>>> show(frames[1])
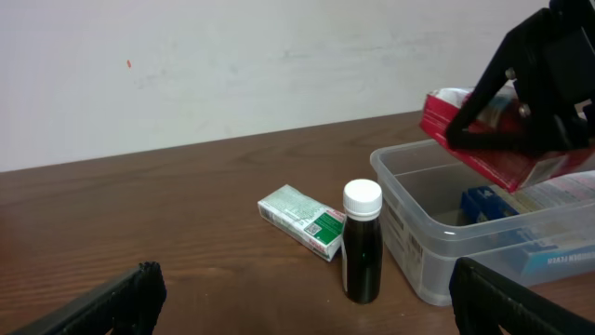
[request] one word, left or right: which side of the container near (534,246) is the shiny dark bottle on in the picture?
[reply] left
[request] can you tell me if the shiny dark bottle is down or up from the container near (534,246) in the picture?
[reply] up
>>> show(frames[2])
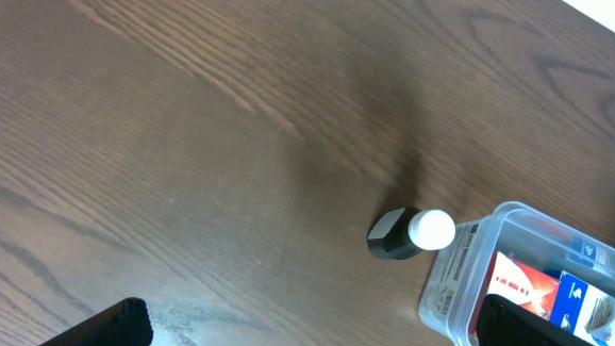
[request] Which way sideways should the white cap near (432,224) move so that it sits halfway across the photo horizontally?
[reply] left
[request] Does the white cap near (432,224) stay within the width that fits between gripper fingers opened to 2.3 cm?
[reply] no
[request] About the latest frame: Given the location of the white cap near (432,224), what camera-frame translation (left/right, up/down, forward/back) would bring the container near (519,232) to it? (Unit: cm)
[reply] left 10.4, up 1.4, back 6.2
